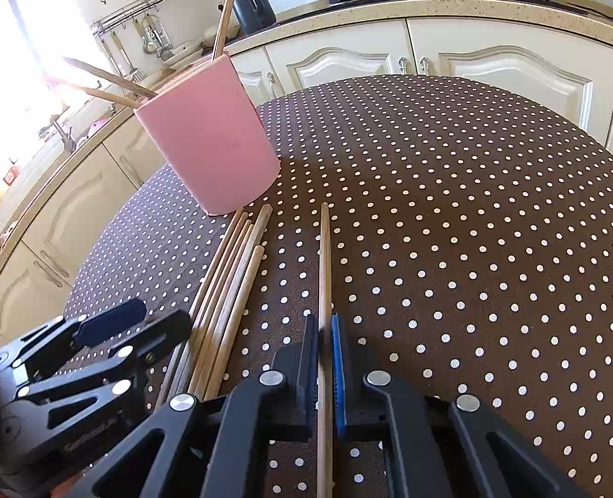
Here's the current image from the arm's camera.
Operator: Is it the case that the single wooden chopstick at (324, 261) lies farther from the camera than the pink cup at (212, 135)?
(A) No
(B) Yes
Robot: (A)
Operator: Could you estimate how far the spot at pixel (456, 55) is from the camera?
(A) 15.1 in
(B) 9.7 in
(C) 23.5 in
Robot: (A)
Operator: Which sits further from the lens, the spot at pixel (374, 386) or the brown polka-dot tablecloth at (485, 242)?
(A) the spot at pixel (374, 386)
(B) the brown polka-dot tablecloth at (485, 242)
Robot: (B)
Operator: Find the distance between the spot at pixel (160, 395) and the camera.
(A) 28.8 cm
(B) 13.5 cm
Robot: (B)
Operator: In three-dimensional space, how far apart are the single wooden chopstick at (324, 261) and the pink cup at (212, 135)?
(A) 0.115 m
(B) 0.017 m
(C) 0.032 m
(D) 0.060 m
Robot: (A)
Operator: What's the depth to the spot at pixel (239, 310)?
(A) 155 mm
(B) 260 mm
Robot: (A)
